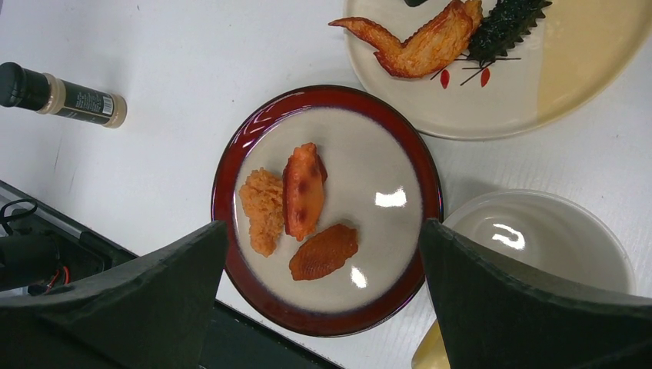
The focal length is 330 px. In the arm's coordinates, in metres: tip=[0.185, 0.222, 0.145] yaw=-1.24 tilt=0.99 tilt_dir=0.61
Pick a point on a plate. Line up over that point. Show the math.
Plate: pixel (381, 186)
Where the gripper would land: (385, 217)
Offset right in the image ≈ -0.002 m
Offset up in the image ≈ 0.025 m
Image right, in the arm's axes = (cos(yaw), sin(yaw)) = (cos(-1.24), sin(-1.24)) = (0.325, -0.946)
Image up, in the arm's axes = (-sin(yaw), cos(yaw)) = (0.946, 0.325)
Move = offset right × image right + offset up × image up = -0.002 × (0.325, -0.946) + 0.025 × (0.946, 0.325) = (0.023, 0.010) m
New position = tip + move = (0.185, 0.222) + (0.023, 0.010) = (0.208, 0.232) m
Distance to move = √(0.023² + 0.010²) = 0.025 m
Lined up to begin with (within 0.02 m)? 0.025 ≥ 0.02, so no
